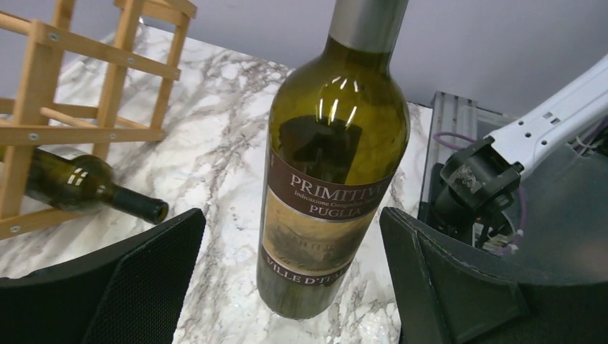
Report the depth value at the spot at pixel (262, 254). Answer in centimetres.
Roughly 22.3 cm from the viewpoint.

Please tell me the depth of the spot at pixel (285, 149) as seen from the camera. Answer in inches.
The spot at pixel (285, 149) sits about 5.9 in away.

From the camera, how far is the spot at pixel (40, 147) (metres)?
About 0.356 m from the camera.

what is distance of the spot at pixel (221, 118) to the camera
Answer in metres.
0.577 m or so.

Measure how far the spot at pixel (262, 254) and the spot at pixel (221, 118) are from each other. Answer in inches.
It's about 16.1 in.

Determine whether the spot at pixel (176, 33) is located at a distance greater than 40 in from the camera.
No

